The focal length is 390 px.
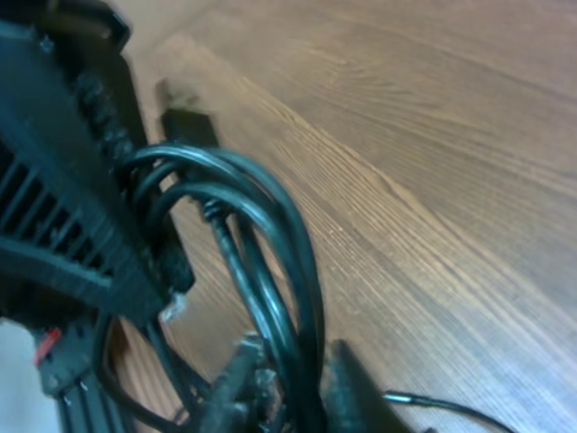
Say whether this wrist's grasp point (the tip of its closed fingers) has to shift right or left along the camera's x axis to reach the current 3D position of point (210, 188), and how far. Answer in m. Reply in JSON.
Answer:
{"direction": "left", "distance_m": 0.023}

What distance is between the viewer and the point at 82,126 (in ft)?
0.334

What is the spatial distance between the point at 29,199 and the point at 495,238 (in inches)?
14.70

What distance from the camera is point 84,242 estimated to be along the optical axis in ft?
0.348

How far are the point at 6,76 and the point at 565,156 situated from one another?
46.0cm

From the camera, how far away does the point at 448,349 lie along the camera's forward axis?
12.77 inches

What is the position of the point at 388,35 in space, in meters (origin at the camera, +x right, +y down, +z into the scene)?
(0.160, -0.288, 0.610)

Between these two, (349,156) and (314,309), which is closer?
(314,309)

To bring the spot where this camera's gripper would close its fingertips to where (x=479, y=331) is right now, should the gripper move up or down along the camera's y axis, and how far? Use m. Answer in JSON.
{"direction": "down", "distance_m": 0.063}

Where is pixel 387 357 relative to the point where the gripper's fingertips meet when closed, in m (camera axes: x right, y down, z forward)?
(0.083, 0.089, 0.243)

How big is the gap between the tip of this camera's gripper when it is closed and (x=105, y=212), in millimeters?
61

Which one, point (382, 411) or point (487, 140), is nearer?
point (382, 411)

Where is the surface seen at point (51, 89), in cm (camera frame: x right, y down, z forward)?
(-5.8, -3.1, 9.7)

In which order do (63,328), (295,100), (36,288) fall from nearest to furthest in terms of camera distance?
(36,288), (63,328), (295,100)

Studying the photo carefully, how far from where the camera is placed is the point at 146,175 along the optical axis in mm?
110

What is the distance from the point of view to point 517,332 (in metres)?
0.313

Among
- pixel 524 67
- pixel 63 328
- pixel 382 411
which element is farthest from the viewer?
pixel 524 67

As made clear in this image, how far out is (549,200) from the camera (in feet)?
1.201

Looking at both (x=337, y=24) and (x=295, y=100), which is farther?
(x=337, y=24)

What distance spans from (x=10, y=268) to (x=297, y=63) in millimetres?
612

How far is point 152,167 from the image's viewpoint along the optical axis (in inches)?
4.31

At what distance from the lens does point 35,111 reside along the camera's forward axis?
92mm

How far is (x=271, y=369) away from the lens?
0.283ft

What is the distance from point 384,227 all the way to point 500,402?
0.621 ft

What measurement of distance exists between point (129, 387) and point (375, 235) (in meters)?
0.302

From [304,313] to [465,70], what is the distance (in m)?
0.524

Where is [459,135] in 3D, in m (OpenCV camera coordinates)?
(0.202, -0.096, 0.449)
